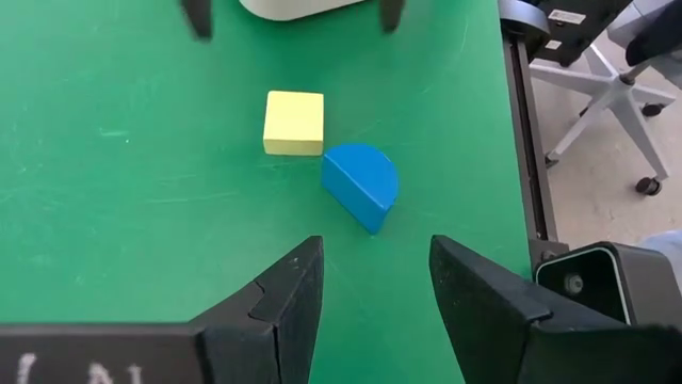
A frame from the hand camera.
Is the yellow cube at pixel [293, 122] set back farther from the camera than the blue half-round block at pixel [360, 186]?
yes

Is the point at [392, 36] set back farther from the camera than the point at [667, 210]?
no

Is the point at [134, 67] set back farther from the camera than the point at [568, 82]?
no

Is the point at [39, 100] set back farther from the camera than the point at [472, 291]?
yes

Give me the range from the camera to the point at [609, 65].
The z-distance from the camera to the point at [609, 65] is 1114 mm.

